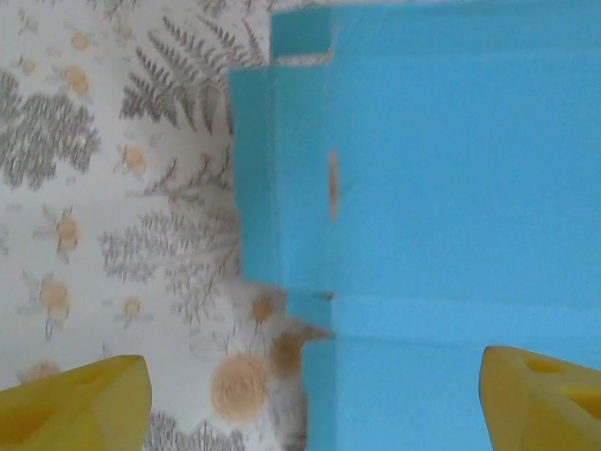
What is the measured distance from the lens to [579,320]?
0.24 meters

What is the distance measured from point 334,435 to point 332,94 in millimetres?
206

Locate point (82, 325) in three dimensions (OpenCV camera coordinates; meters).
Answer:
(-0.120, 0.055, 0.249)

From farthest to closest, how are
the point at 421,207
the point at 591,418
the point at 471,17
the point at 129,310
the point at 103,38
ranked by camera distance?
the point at 103,38, the point at 129,310, the point at 421,207, the point at 471,17, the point at 591,418

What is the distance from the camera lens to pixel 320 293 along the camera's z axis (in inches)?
10.38

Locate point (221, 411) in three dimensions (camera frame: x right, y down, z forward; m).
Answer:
(-0.050, 0.117, 0.287)

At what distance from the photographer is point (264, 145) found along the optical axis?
0.799ft

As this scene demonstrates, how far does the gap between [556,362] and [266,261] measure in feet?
0.64

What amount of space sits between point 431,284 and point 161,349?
0.16m

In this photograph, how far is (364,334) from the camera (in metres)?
0.27

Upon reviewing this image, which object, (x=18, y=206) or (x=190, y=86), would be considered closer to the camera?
(x=18, y=206)

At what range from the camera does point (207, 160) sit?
0.32m

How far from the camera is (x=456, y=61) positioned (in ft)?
0.69

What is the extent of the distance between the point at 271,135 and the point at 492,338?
0.547 feet

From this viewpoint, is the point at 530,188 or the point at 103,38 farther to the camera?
the point at 103,38

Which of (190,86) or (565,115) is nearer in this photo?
(565,115)

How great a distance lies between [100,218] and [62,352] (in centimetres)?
7.7

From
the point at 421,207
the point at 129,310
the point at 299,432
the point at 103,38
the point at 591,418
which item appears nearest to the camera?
the point at 591,418

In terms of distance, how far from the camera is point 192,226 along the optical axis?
30.1cm

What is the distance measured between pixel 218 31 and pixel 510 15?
228 millimetres

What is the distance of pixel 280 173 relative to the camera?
24.2cm

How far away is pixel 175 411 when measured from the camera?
27.0 cm

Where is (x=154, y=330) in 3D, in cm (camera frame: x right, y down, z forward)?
(-8.8, 6.3, 27.3)
